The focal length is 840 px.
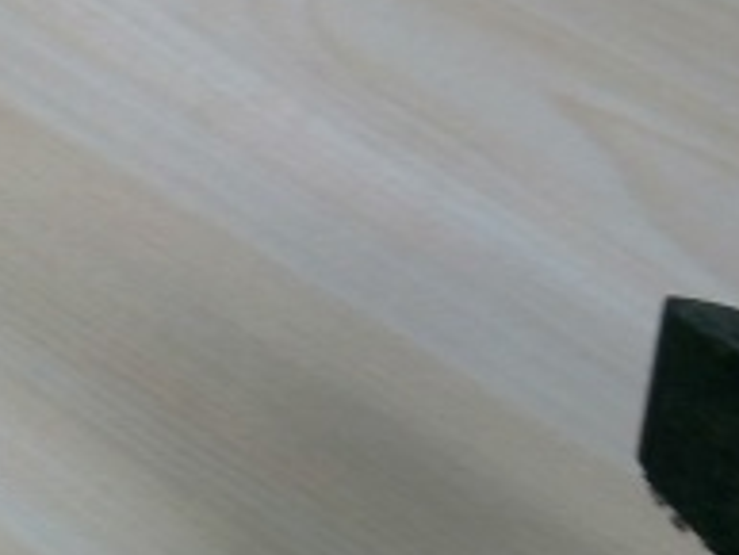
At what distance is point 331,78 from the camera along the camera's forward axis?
7.92 inches

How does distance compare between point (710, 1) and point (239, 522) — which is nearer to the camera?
point (239, 522)

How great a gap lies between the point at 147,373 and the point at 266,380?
26 mm

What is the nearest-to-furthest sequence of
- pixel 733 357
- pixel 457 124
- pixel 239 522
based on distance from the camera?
pixel 733 357
pixel 239 522
pixel 457 124

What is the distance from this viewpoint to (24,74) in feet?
0.639

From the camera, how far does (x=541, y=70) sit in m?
0.206

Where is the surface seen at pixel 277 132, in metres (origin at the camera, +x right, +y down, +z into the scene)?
(-0.022, -0.034, 0.196)

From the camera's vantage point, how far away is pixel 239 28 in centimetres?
20.3

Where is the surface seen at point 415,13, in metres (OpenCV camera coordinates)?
(0.010, -0.065, 0.208)

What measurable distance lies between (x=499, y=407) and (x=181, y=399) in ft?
0.224

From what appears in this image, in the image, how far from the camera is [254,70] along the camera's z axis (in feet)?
0.656

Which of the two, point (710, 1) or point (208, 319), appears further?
point (710, 1)

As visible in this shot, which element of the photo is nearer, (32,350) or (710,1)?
(32,350)

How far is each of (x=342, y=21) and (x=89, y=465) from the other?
121mm

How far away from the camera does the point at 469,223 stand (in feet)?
0.637

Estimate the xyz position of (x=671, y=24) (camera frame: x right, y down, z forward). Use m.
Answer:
(0.071, -0.061, 0.213)

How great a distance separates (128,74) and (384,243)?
7.5 centimetres

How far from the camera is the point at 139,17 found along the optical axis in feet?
0.661

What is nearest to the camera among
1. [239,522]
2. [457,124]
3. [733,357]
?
[733,357]

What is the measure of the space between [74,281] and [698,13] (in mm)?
162

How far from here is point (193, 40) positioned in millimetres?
201

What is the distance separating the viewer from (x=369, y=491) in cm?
17.6

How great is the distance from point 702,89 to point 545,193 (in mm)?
46
